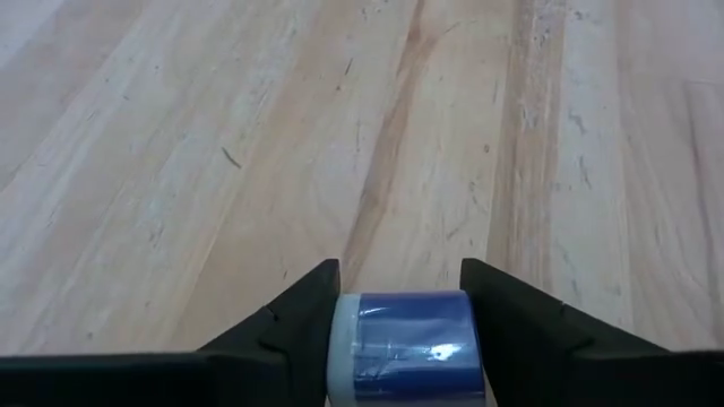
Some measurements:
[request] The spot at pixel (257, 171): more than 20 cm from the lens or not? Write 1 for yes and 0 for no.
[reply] 0
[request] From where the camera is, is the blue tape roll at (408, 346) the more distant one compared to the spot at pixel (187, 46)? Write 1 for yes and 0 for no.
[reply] 0
